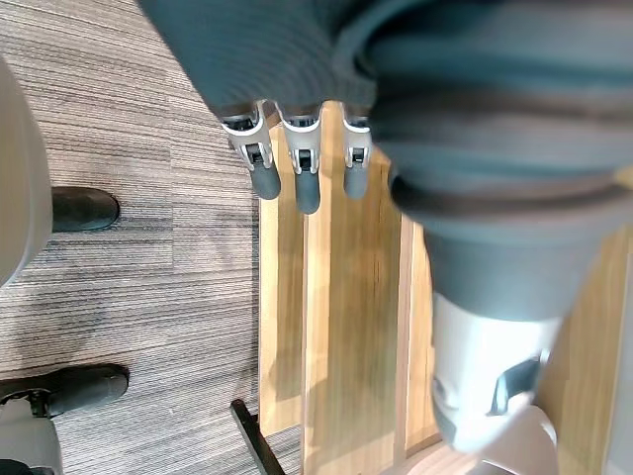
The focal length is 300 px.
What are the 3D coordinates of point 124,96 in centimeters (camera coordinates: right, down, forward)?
(-32.3, -23.9, 47.8)

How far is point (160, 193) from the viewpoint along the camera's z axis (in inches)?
20.21

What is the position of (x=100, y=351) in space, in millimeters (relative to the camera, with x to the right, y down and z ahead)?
(-373, 176, 492)

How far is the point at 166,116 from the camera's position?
508mm

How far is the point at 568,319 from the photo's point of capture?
0.298m

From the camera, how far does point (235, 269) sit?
0.589 metres

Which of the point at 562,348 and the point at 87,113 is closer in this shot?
the point at 562,348

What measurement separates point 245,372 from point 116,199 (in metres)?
0.404

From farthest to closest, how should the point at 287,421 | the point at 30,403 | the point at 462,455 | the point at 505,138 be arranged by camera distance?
the point at 287,421
the point at 30,403
the point at 462,455
the point at 505,138

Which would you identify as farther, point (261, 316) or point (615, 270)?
point (261, 316)

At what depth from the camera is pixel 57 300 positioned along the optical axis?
0.457 metres

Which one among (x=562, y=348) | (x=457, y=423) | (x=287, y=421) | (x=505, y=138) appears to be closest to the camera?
(x=505, y=138)

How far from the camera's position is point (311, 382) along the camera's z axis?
1.223 ft

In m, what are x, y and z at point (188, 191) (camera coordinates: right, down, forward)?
(-0.246, -0.097, 0.534)

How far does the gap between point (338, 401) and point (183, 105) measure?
21.12 inches

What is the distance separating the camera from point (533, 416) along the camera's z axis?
0.959ft

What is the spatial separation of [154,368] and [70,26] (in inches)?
22.14

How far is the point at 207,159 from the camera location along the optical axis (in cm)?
54.4

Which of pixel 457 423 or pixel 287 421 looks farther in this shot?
pixel 287 421

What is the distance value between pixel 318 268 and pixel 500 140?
12.85 inches

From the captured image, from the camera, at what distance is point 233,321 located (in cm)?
59.8

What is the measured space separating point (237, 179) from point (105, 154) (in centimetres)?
20.7

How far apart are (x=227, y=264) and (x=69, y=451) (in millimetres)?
388
